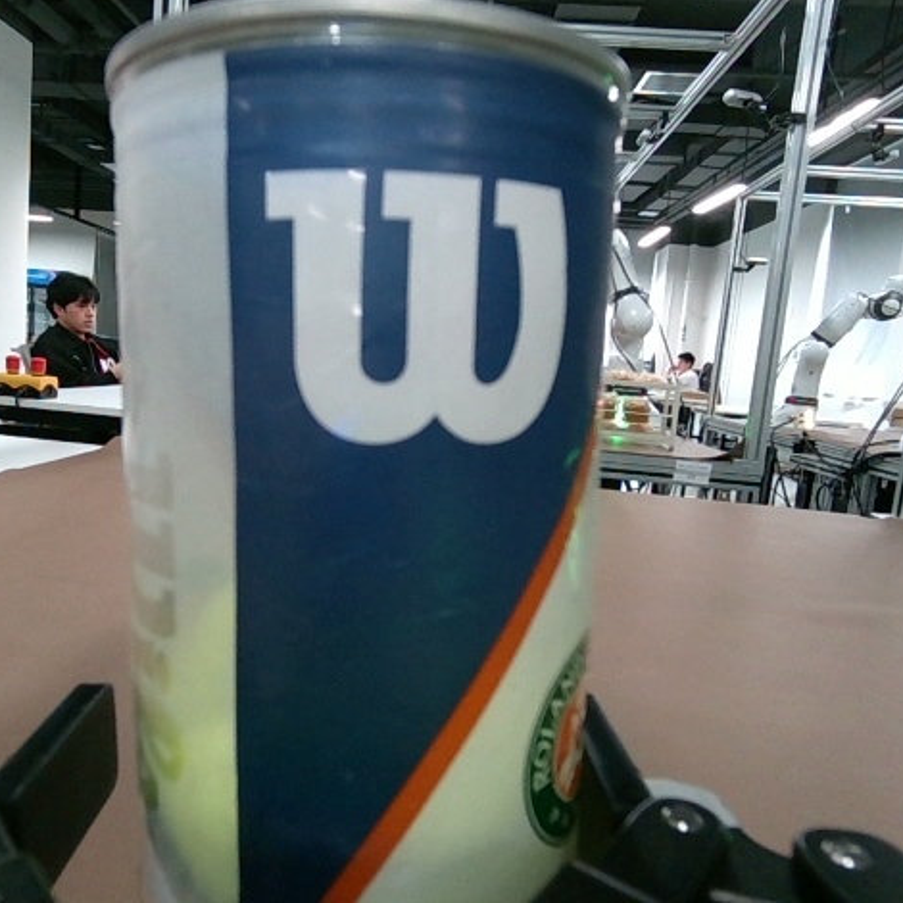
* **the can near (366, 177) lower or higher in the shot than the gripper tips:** higher
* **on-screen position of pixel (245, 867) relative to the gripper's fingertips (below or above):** below
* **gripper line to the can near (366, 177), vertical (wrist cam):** 98mm up
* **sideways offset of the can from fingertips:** 9mm right
